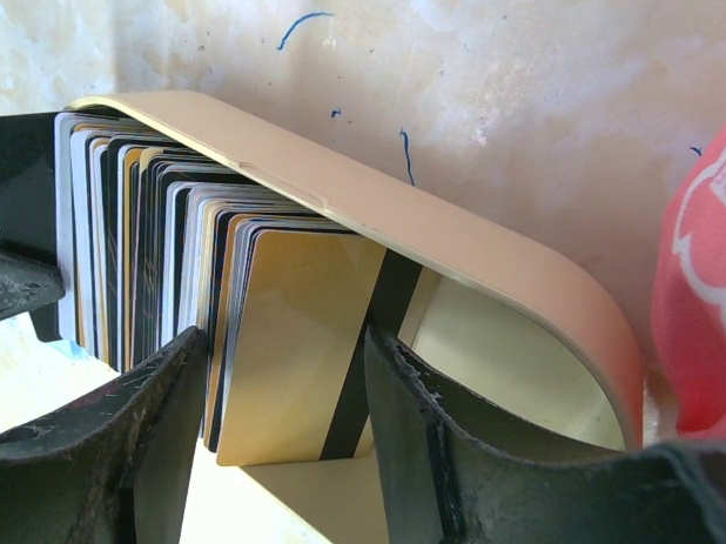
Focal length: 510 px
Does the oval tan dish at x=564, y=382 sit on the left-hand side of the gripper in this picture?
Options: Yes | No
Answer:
No
